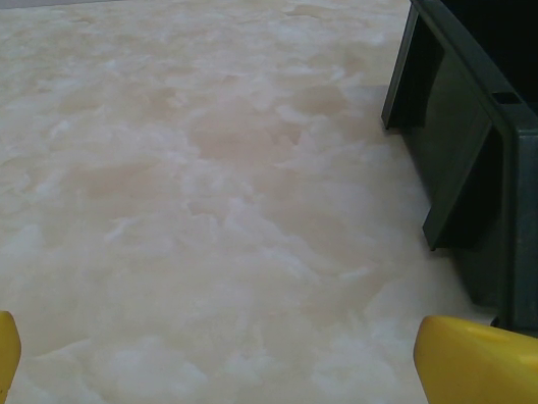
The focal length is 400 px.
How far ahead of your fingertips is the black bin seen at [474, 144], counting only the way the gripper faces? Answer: 2.8 in.
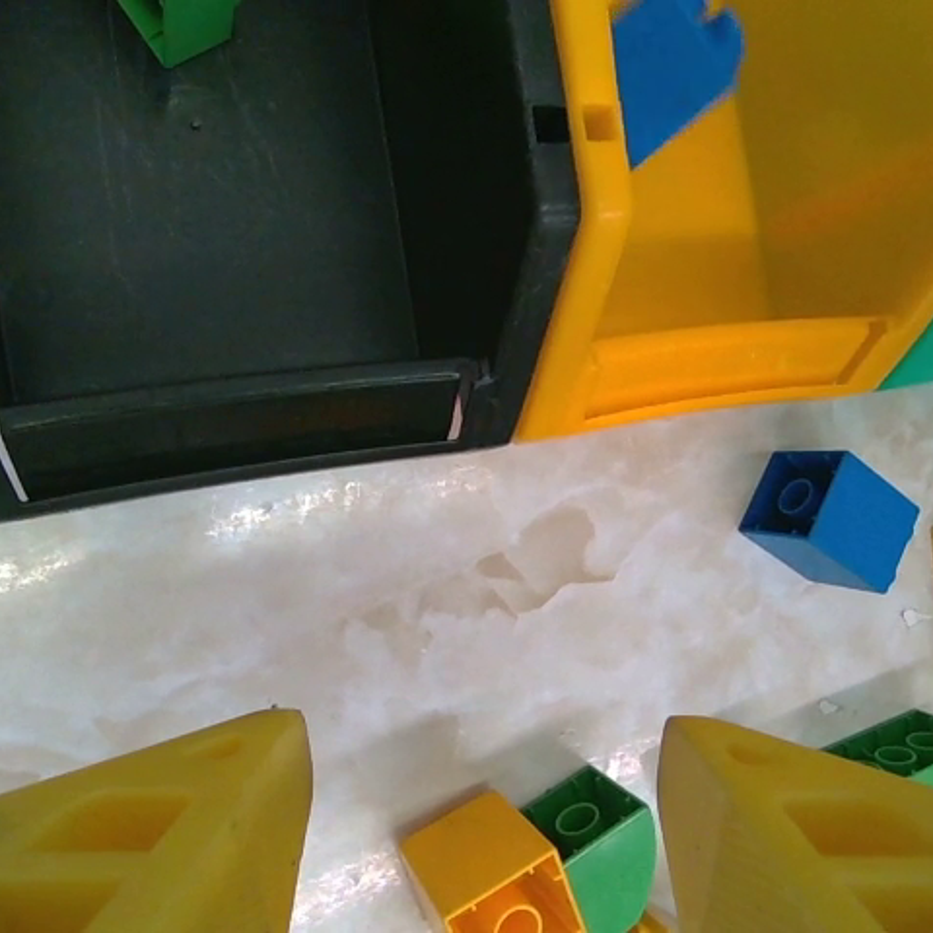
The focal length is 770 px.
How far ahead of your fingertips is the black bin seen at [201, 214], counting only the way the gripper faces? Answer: 5.0 in.
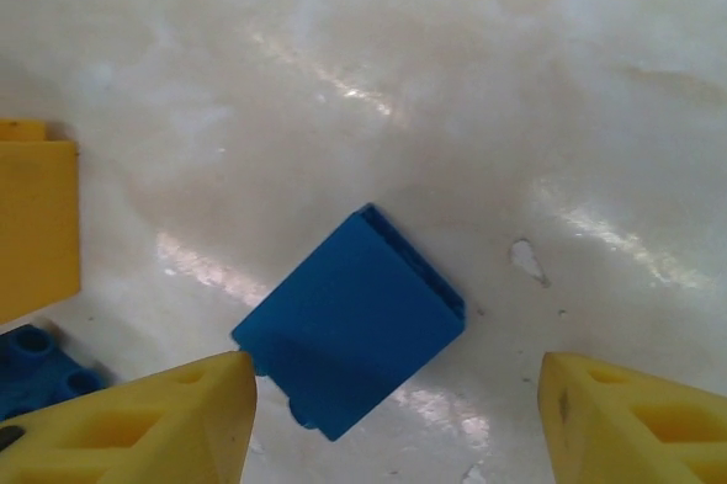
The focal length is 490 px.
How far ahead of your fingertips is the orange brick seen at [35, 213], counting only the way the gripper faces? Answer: 0.9 in.
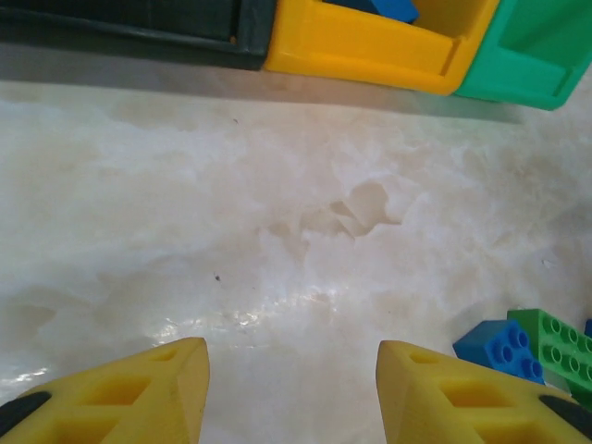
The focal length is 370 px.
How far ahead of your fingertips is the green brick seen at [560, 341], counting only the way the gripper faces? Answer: 3.5 in.
